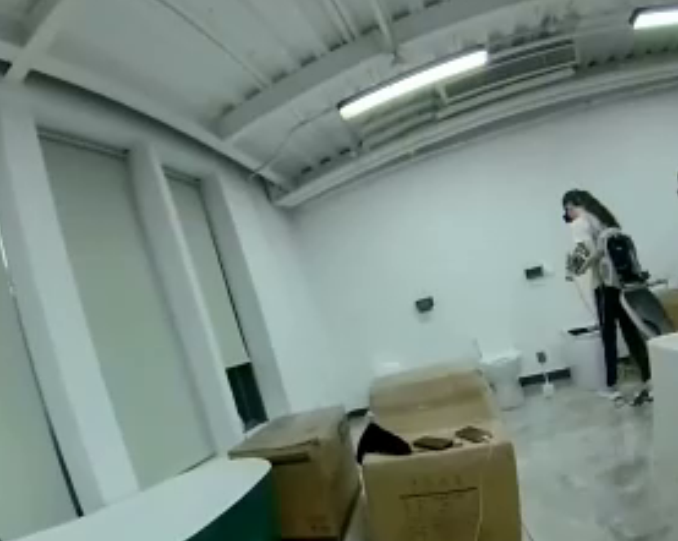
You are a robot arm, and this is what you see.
Give me the depth of the surface at (6, 336). 1.12 m
farther from camera: the surface at (62, 128) than the surface at (113, 145)? no
Nearer to camera: the surface at (101, 343), or the surface at (532, 321)? the surface at (101, 343)
Which has the larger distance to the camera, the surface at (177, 334) or the surface at (258, 390)? the surface at (258, 390)
Could you tell me how far apart the surface at (532, 321) and the surface at (62, 128) really are? 4.10 m
how far between the surface at (258, 390) and the surface at (177, 334) 1.02 m
